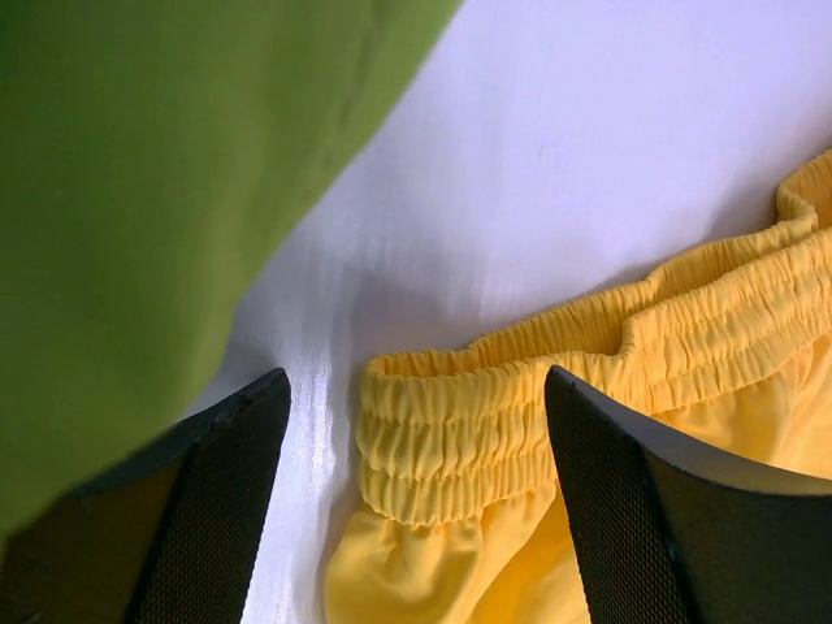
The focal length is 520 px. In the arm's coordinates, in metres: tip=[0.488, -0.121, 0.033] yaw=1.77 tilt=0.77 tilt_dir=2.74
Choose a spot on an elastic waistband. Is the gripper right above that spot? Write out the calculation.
Elastic waistband: at (451, 434)
Spot straight below the gripper: (412, 371)
Offset right in the image: about 0.006 m
Offset up in the image: about -0.016 m
Image right, in the arm's axes = (cos(yaw), sin(yaw)) = (cos(1.77), sin(1.77)) = (-0.198, 0.980)
Image up, in the arm's axes = (-sin(yaw), cos(yaw)) = (-0.980, -0.198)
Move = offset right * image right + offset up * image up = 0.006 * (-0.198, 0.980) + (-0.016) * (-0.980, -0.198) = (0.014, 0.009) m
Target = tip + move = (0.488, -0.121) + (0.014, 0.009) = (0.502, -0.112) m
Length of the move = sqrt(0.014^2 + 0.009^2) = 0.017 m
Lined up (within 0.02 m)? 0.017 < 0.02, so yes
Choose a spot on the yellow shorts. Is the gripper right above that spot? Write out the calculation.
Yellow shorts: at (715, 345)
Spot straight below the gripper: (412, 371)
Offset right in the image: about 0.127 m
Offset up in the image: about -0.011 m (measured in the arm's xy plane; from this camera angle, the point appears above the landing spot)
Image right, in the arm's axes = (cos(yaw), sin(yaw)) = (cos(1.77), sin(1.77)) = (-0.198, 0.980)
Image up, in the arm's axes = (-sin(yaw), cos(yaw)) = (-0.980, -0.198)
Move = offset right * image right + offset up * image up = 0.127 * (-0.198, 0.980) + (-0.011) * (-0.980, -0.198) = (-0.014, 0.127) m
Target = tip + move = (0.488, -0.121) + (-0.014, 0.127) = (0.474, 0.006) m
Length of the move = sqrt((-0.014)^2 + 0.127^2) = 0.128 m
Lined up (within 0.02 m)? 0.128 >= 0.02, so no
